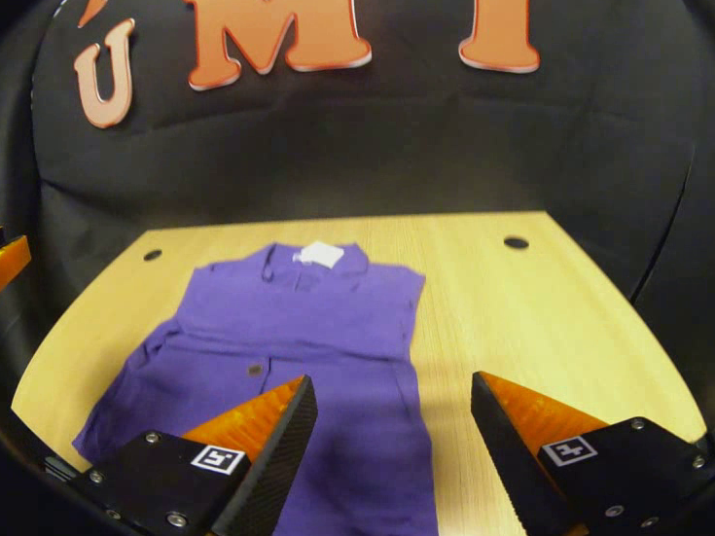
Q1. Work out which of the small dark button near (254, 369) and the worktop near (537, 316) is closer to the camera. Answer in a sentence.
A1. Weighing the small dark button near (254, 369) against the worktop near (537, 316) for camera distance, the nearer is the small dark button.

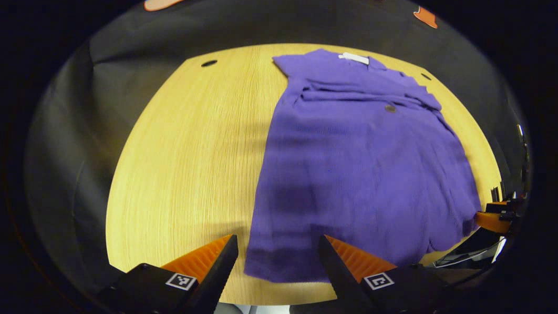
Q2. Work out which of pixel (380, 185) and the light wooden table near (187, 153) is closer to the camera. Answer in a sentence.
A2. Weighing pixel (380, 185) against the light wooden table near (187, 153) for camera distance, the nearer is pixel (380, 185).

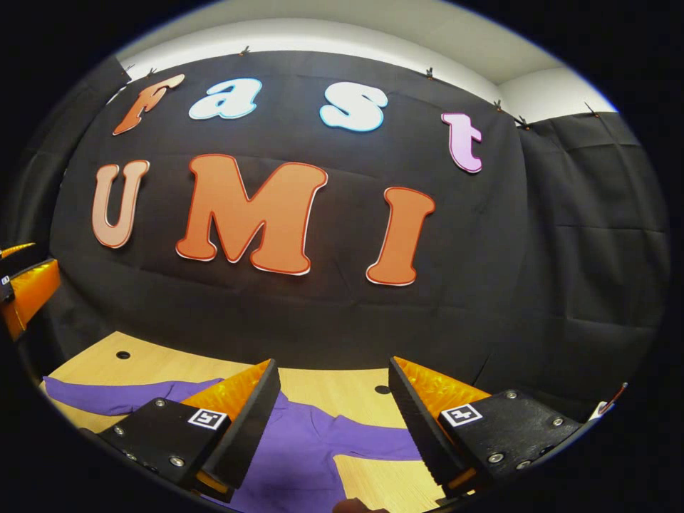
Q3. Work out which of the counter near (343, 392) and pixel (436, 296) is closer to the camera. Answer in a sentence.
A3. Weighing the counter near (343, 392) against pixel (436, 296) for camera distance, the nearer is the counter near (343, 392).

